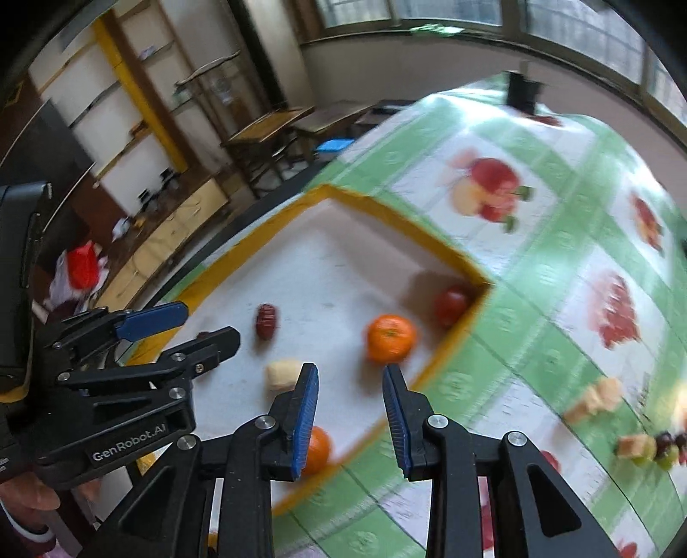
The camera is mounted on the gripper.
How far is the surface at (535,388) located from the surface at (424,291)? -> 11.9 centimetres
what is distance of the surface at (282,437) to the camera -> 7.4 centimetres
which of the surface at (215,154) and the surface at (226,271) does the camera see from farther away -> the surface at (215,154)
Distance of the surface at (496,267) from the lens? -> 20.5 centimetres
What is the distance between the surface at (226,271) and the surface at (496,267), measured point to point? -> 24.6 centimetres
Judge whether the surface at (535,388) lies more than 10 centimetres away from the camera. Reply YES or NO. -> YES
